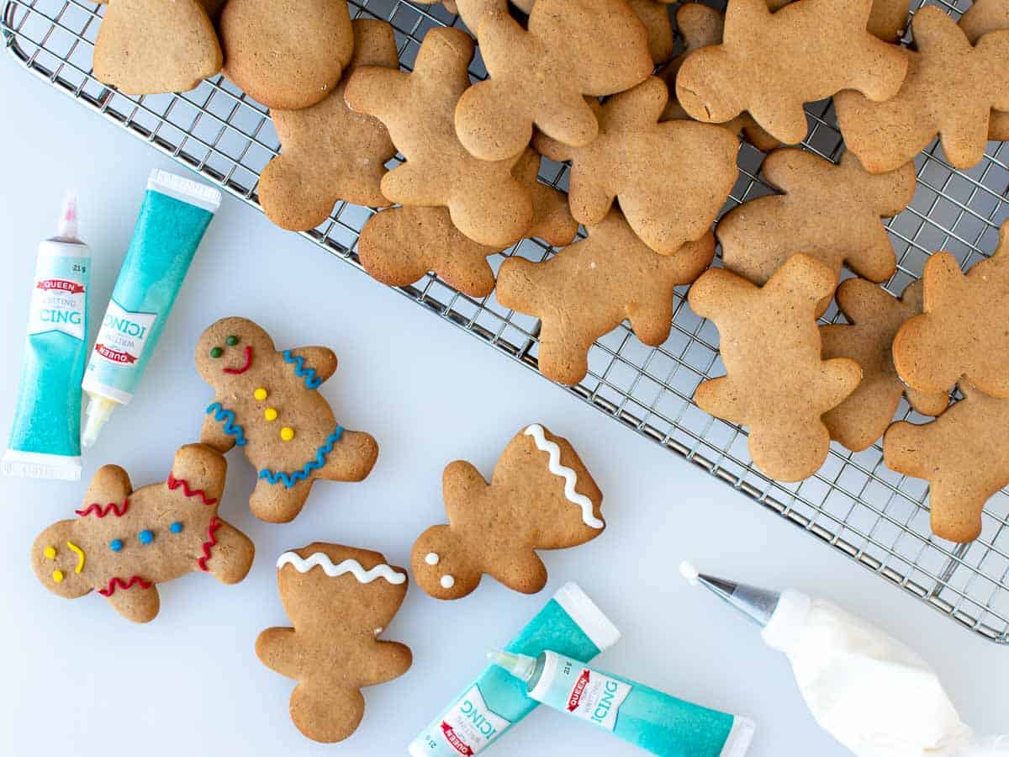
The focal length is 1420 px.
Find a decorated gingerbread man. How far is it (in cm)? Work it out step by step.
Position in the image: (145, 537)
Endpoints: (35, 574), (215, 510)
Span in the image = sqrt((215 - 35)^2 + (574 - 510)^2) = 191 px
Actual span: about 6.9 cm
Distance from the camera = focal length * actual span / span in the image = 1420 * 6.9 / 191 = 51.3 cm
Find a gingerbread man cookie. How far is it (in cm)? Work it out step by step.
Position in the image: (775, 363)
Endpoints: (758, 287), (795, 480)
Span in the image = sqrt((795 - 758)^2 + (480 - 287)^2) = 197 px
Actual span: about 6.5 cm
Distance from the camera = focal length * actual span / span in the image = 1420 * 6.5 / 197 = 46.9 cm
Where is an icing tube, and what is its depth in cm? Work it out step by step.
Position in the image: (145, 289)
Endpoints: (85, 445), (187, 178)
Span in the image = sqrt((187 - 85)^2 + (445 - 178)^2) = 286 px
Actual span: about 10.2 cm
Distance from the camera = focal length * actual span / span in the image = 1420 * 10.2 / 286 = 50.6 cm
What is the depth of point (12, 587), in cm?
53.4
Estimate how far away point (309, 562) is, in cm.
51.7
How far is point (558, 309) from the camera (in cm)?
47.9
